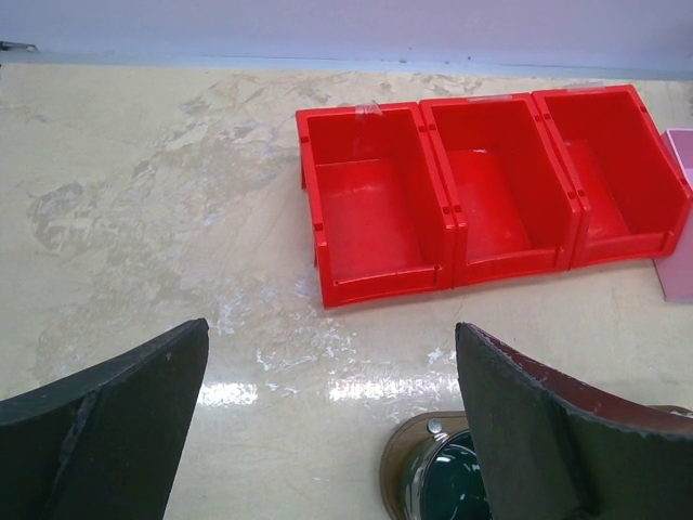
Camera-to-point at (195, 31) range?
1: 50.4 cm 2: 32.1 cm
Answer: 1
Calculate the distance from the point at (79, 441) to the point at (107, 300).
1: 18.7 cm 2: 35.8 cm
Answer: 2
Report the depth difference of the point at (107, 300) with respect to the point at (66, 421).
1: 22.5 cm 2: 31.5 cm
Answer: 2
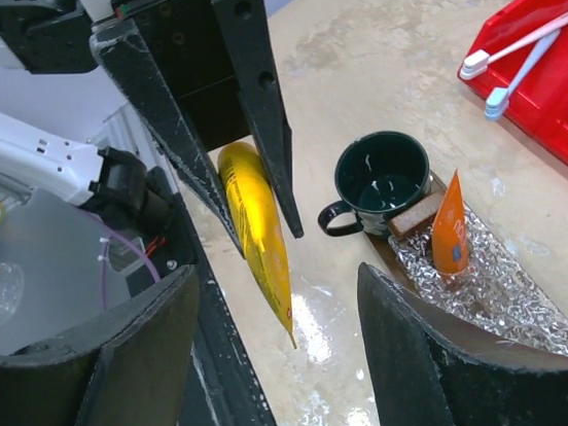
Camera-to-point at (339, 25) range?
1: 41.9 cm 2: 64.5 cm
Answer: 2
Calculate the distance from the point at (334, 404) to the point at (311, 18).
1: 58.6 cm 2: 128.3 cm 3: 26.8 cm
Answer: 1
Report the depth difference of the point at (314, 204) with respect to the point at (221, 42).
1: 33.7 cm 2: 20.7 cm
Answer: 1
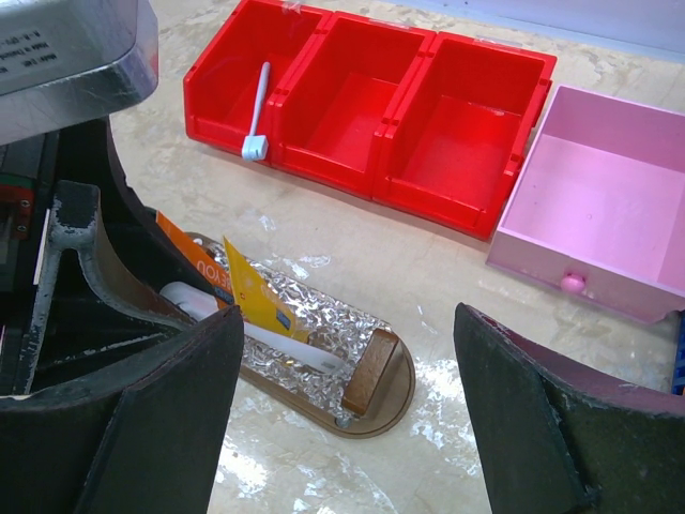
Camera-to-point at (402, 391) range?
1: 35.4 cm 2: 11.3 cm 3: 62.8 cm 4: 20.0 cm
Answer: 1
Calculate the distance from the point at (295, 36) to the point at (244, 471).
1: 68.7 cm 2: 33.6 cm 3: 48.0 cm 4: 98.4 cm
Answer: 3
Report the depth difference of the point at (384, 124) with respect to the point at (142, 427).
1: 8.2 cm 2: 4.2 cm 3: 31.6 cm 4: 16.1 cm
Answer: 3
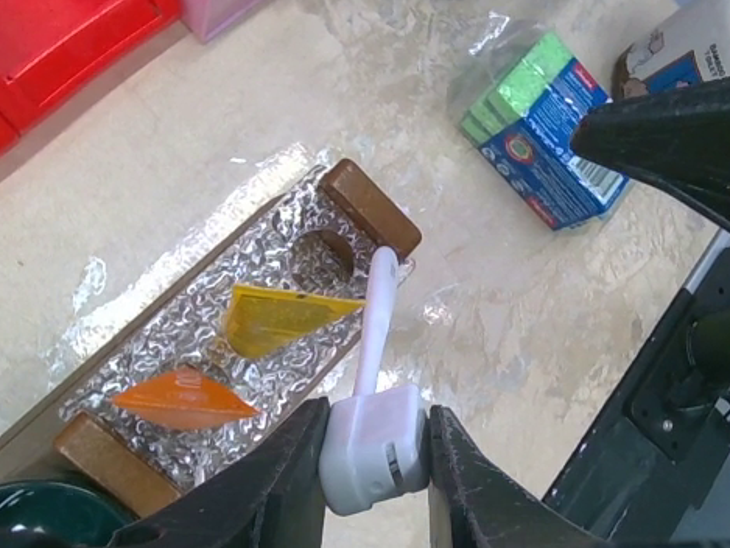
Camera-to-point at (558, 165) range?
1: 90.0 cm 2: 194.2 cm 3: 41.7 cm
Answer: 3
Calculate the distance from the point at (327, 218) to the point at (558, 165).
1: 18.7 cm 2: 9.5 cm
Answer: 1
Report the depth difference of the point at (567, 379) with respect to the point at (327, 218).
1: 21.6 cm 2: 14.1 cm
Answer: 2
